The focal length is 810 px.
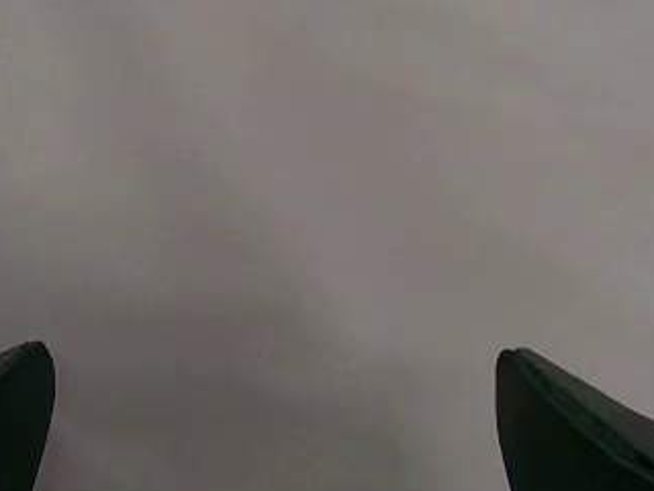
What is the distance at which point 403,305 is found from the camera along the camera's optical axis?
0.194 metres

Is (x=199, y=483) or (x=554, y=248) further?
(x=554, y=248)

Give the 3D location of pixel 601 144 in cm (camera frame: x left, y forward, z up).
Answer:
(-7.2, 21.3, 2.6)

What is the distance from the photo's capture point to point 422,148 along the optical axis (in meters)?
0.195

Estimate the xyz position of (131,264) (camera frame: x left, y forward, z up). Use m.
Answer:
(0.042, 0.172, -0.004)

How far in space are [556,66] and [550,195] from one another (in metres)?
0.033

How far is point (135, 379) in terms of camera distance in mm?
172

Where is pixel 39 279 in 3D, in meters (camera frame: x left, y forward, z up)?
(0.060, 0.166, -0.007)

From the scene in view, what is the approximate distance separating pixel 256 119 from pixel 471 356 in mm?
78

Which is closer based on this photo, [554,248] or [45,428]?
[45,428]

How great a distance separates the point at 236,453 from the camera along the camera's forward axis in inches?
7.07

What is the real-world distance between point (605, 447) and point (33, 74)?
13.1cm

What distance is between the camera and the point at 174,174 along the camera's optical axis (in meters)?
0.175

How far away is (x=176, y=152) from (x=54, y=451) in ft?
0.226

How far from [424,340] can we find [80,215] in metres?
0.085

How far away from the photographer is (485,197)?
20.1 centimetres

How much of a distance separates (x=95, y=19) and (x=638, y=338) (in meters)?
0.159

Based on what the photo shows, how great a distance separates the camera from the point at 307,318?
18.5 centimetres

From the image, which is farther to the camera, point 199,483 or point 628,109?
point 628,109

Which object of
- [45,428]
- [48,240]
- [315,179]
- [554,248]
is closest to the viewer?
[45,428]

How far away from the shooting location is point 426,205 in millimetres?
196

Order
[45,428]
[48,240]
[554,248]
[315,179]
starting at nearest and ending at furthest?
[45,428]
[48,240]
[315,179]
[554,248]

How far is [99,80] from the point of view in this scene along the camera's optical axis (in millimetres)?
170
